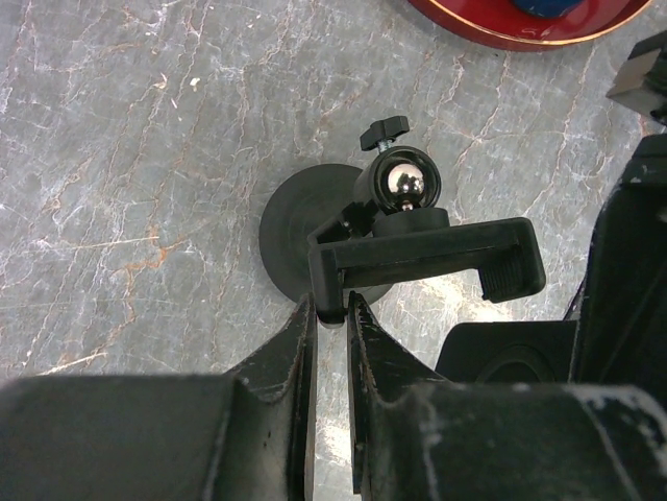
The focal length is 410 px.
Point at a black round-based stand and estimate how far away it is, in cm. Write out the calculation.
Pixel: (316, 193)
Edges: (273, 281), (326, 163)
Size in the image = √((326 - 273)² + (281 - 163)²) = 129 px
Real size ≈ 9.6 cm
Distance = focal length · real size / size in the image = 410 · 9.6 / 129 = 30.5 cm
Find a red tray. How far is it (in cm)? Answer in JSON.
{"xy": [494, 23], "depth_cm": 34.6}
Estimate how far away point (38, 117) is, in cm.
29.5
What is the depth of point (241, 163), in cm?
31.1
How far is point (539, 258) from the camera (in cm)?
12.8
